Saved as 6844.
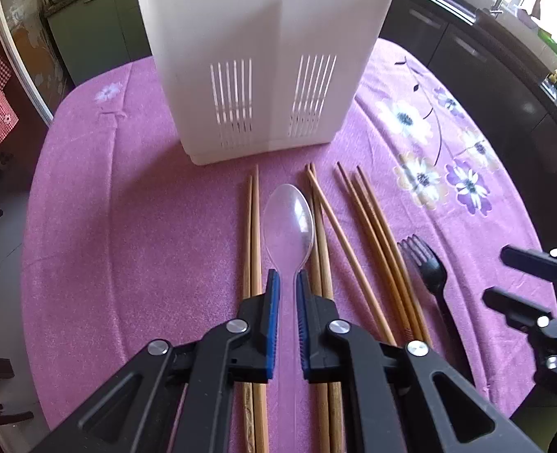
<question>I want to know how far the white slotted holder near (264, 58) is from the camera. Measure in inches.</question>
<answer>4.7 inches</answer>
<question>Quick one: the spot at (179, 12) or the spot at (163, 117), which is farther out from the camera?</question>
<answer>The spot at (163, 117)</answer>
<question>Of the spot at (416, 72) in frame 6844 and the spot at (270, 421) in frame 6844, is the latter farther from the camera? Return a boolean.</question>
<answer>False</answer>
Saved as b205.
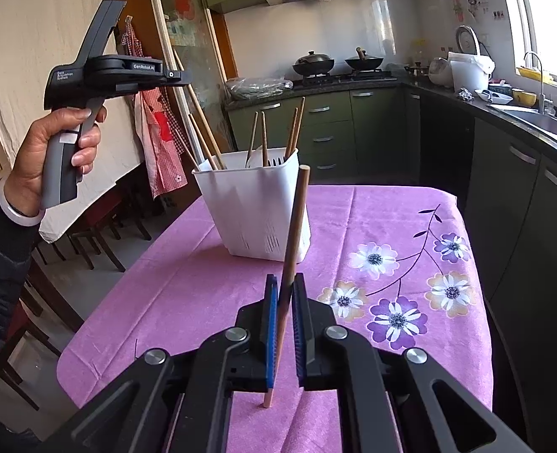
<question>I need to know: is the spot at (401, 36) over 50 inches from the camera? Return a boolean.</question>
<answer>True</answer>
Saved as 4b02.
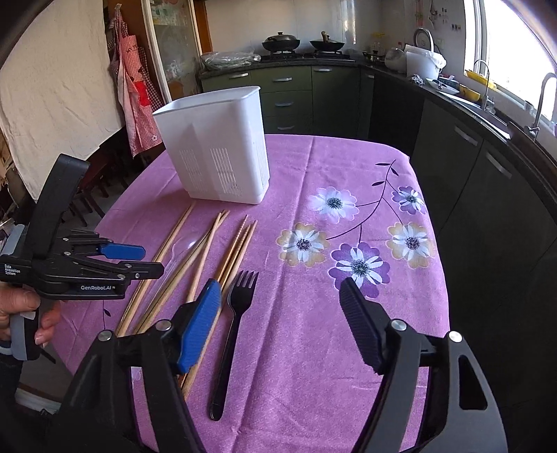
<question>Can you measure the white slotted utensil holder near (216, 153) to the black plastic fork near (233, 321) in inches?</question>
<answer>7.7 inches</answer>
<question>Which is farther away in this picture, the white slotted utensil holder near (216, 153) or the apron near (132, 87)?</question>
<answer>The apron</answer>
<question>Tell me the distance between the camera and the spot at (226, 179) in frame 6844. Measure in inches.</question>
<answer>7.8 inches</answer>
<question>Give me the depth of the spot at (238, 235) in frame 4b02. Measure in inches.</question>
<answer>10.7 inches</answer>
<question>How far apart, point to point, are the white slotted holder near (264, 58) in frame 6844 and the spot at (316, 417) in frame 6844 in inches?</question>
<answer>8.9 inches</answer>
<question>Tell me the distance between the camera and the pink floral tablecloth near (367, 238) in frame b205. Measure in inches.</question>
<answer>15.3 inches</answer>
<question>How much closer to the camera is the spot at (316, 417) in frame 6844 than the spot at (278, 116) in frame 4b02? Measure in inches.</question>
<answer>58.7 inches</answer>
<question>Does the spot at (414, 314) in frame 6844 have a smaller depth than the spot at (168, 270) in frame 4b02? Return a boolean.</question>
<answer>True</answer>
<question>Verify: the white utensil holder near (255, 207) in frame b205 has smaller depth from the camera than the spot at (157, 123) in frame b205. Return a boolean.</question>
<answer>True</answer>
